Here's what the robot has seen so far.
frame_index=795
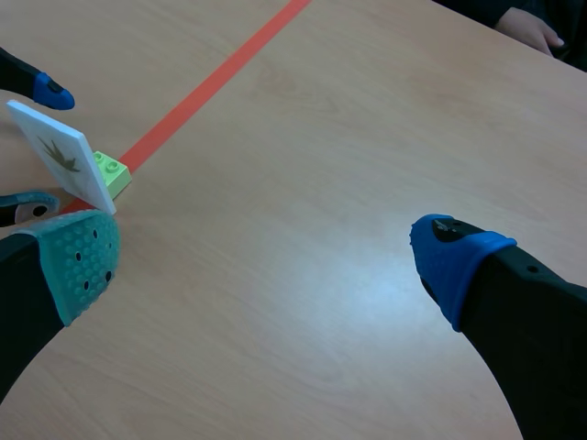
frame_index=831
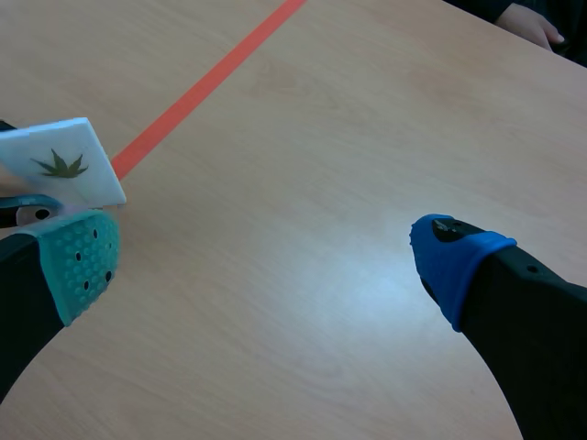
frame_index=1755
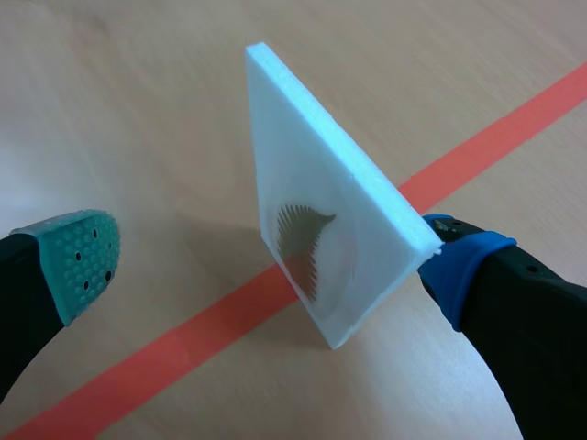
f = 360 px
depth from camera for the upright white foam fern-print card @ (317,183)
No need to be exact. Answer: The depth is 87mm.
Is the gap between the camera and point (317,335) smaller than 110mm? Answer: Nope.
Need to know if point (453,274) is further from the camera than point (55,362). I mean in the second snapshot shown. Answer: Nope.
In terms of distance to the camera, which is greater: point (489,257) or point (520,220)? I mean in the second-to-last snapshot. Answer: It would be point (520,220).
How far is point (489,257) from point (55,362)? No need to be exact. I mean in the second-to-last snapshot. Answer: roughly 287mm
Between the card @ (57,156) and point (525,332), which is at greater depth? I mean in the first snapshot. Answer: The farther one is the card @ (57,156).
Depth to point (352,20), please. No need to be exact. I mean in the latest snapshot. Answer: 263mm or so.
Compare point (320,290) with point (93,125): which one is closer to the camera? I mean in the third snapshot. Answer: Point (320,290) is closest.
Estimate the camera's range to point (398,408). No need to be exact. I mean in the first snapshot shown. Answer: It's about 268mm away.
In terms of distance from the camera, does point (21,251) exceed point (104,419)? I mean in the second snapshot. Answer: Nope.
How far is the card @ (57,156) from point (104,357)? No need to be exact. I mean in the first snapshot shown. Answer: 147mm
